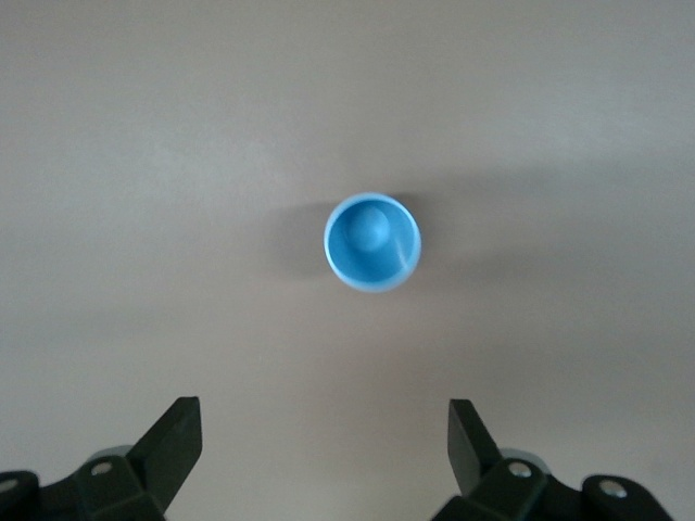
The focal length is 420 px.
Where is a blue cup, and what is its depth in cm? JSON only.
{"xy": [373, 244], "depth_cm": 43.2}
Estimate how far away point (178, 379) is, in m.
0.472
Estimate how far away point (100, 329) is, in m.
0.460
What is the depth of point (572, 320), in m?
0.465
